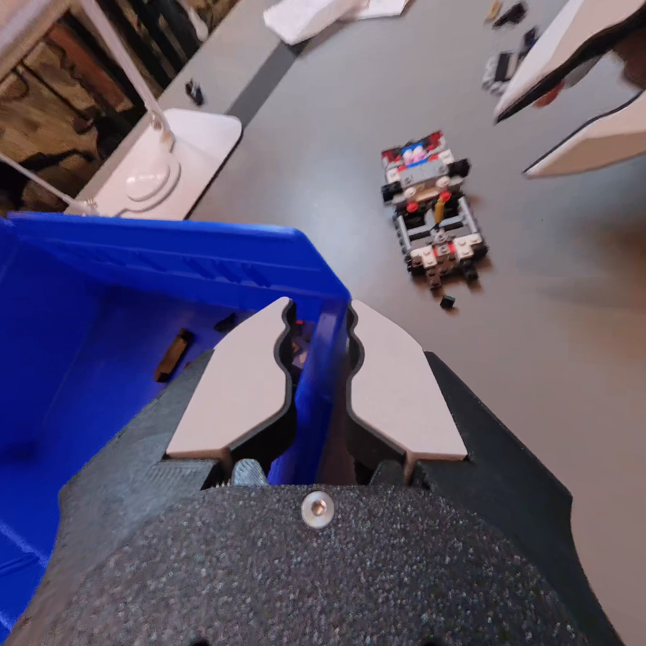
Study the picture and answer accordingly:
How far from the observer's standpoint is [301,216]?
25.7 centimetres

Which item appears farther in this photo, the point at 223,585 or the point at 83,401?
the point at 83,401

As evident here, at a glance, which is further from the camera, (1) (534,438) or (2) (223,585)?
(1) (534,438)

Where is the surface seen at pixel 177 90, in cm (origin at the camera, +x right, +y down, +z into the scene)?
(-20.9, -33.6, 39.1)

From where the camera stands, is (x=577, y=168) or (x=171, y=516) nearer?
(x=171, y=516)

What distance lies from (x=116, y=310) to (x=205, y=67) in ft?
1.223

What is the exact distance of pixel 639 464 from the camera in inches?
5.58

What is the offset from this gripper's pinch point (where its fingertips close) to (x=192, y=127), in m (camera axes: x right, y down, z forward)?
(-0.166, -0.240, 0.203)

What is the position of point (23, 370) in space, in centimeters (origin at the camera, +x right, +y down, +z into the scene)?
(-27.2, 4.3, 24.6)

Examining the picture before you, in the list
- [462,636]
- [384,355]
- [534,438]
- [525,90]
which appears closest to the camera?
[462,636]

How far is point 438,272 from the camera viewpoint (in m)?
0.195

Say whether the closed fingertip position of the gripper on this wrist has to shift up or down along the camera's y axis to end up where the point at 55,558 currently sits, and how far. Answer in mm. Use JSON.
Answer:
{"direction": "down", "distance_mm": 49}

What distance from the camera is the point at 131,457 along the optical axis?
6.0 centimetres

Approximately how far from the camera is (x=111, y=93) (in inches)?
58.51

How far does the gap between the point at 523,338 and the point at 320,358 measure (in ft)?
0.435

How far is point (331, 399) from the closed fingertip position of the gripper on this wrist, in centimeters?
6.1

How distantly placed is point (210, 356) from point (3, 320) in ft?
0.903

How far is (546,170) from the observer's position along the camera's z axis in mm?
124

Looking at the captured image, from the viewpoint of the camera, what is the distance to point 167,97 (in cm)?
39.3

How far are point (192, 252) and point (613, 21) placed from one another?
8.23 inches

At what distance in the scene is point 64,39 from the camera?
1140mm

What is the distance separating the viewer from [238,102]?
1.117ft

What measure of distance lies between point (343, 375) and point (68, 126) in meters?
3.082

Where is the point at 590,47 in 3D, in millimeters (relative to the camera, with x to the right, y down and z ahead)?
(107, -110, 108)

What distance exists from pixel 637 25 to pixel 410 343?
0.497 ft

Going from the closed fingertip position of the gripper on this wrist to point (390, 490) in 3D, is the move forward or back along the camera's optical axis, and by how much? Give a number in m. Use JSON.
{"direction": "back", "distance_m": 0.092}

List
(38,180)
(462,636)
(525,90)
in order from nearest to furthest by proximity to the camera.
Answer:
(462,636) → (525,90) → (38,180)
